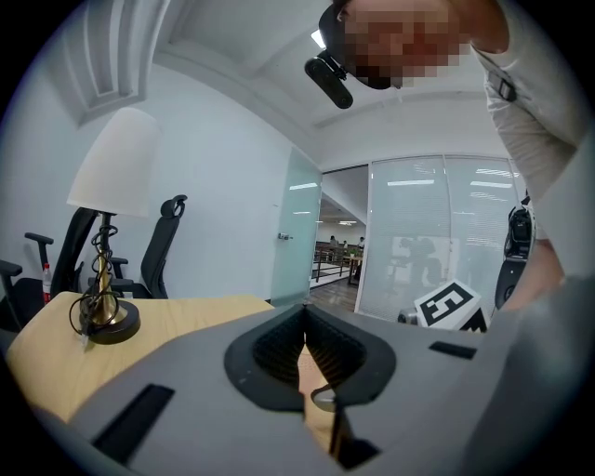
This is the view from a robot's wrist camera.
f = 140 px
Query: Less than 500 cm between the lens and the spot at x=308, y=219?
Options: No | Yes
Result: Yes
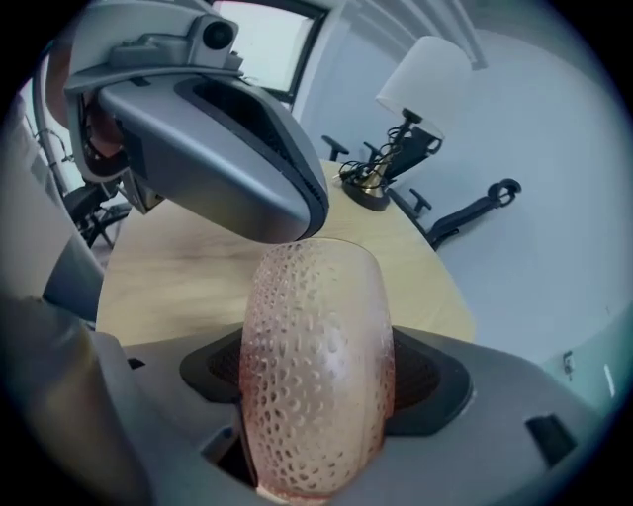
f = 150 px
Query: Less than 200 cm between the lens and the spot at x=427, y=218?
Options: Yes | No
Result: Yes
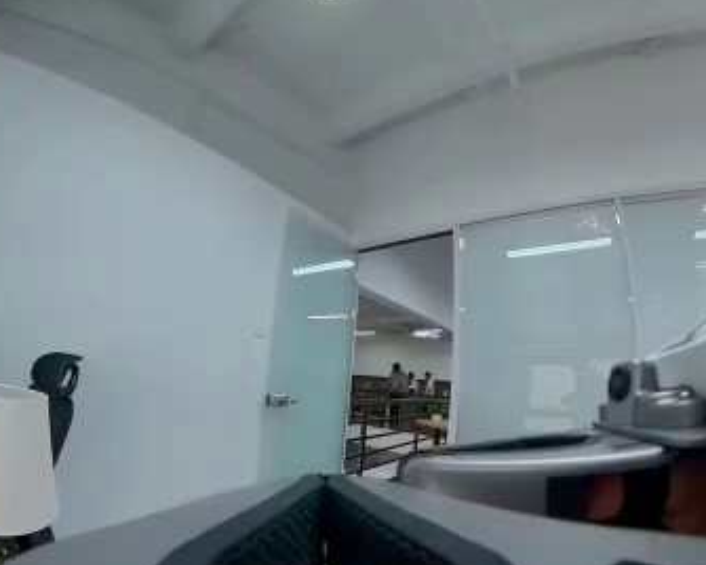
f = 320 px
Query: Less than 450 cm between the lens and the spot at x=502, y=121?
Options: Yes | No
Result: Yes
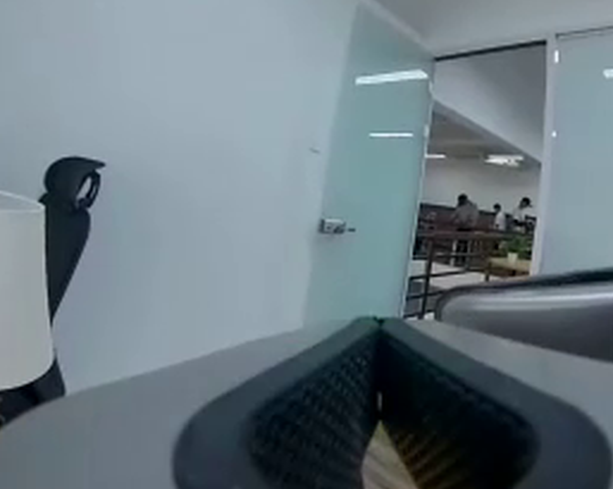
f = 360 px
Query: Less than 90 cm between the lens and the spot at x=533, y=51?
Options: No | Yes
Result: No
